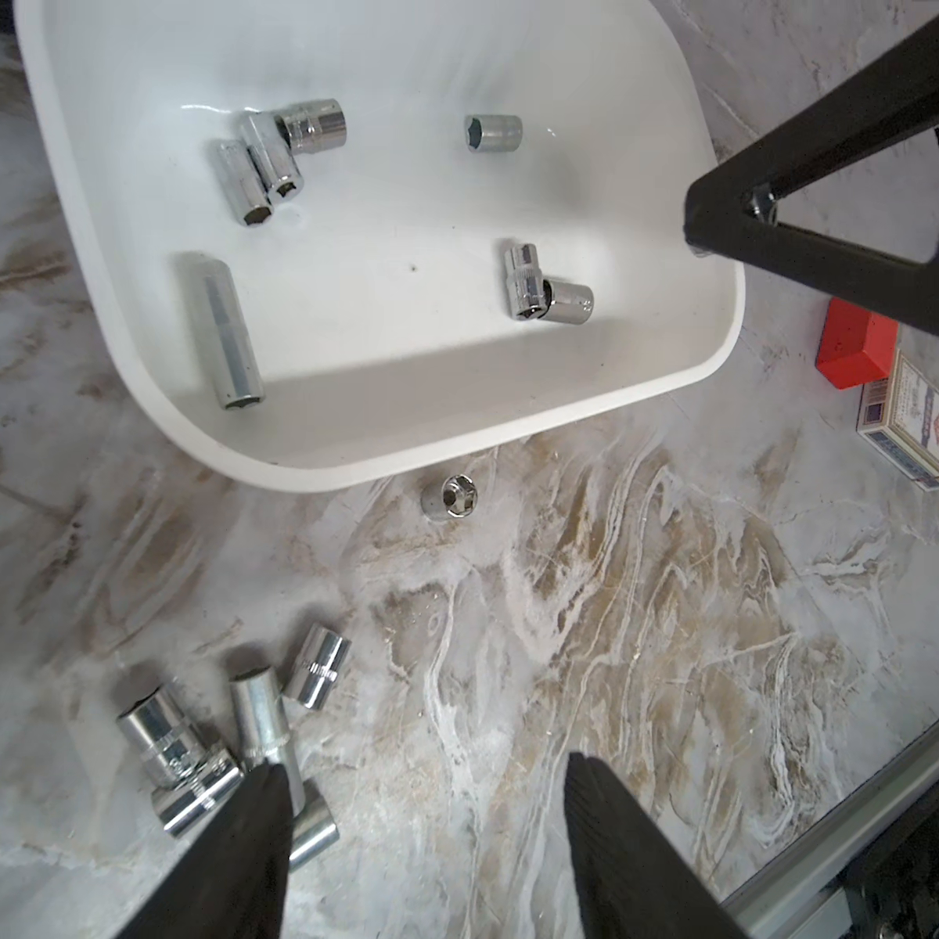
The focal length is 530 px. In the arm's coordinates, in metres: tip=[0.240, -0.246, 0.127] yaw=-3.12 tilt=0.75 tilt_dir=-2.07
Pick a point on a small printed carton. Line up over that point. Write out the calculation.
Small printed carton: at (911, 436)
Going straight down, the gripper lands at: (312, 687)
Error right in the image ≈ 0.390 m
Error up in the image ≈ 0.123 m
Image right, in the arm's axes = (cos(yaw), sin(yaw)) = (cos(-3.12), sin(-3.12)) = (-1.000, -0.022)
Image up, in the arm's axes = (-sin(yaw), cos(yaw)) = (0.022, -1.000)
Move = error right * image right + error up * image up = 0.390 * (-1.000, -0.022) + 0.123 * (0.022, -1.000) = (-0.387, -0.132) m
New position = tip + move = (0.240, -0.246) + (-0.387, -0.132) = (-0.147, -0.378) m
Length of the move = sqrt((-0.387)^2 + (-0.132)^2) = 0.409 m
Lined up already (within 0.02 m)? 0.409 >= 0.02, so no
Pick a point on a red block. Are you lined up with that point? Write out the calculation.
Red block: at (852, 350)
Going straight down, the gripper lands at: (312, 687)
Error right in the image ≈ 0.329 m
Error up in the image ≈ 0.167 m
Image right, in the arm's axes = (cos(yaw), sin(yaw)) = (cos(-3.12), sin(-3.12)) = (-1.000, -0.022)
Image up, in the arm's axes = (-sin(yaw), cos(yaw)) = (0.022, -1.000)
Move = error right * image right + error up * image up = 0.329 * (-1.000, -0.022) + 0.167 * (0.022, -1.000) = (-0.325, -0.174) m
New position = tip + move = (0.240, -0.246) + (-0.325, -0.174) = (-0.085, -0.420) m
Length of the move = sqrt((-0.325)^2 + (-0.174)^2) = 0.369 m
Lined up (within 0.02 m)? 0.369 >= 0.02, so no
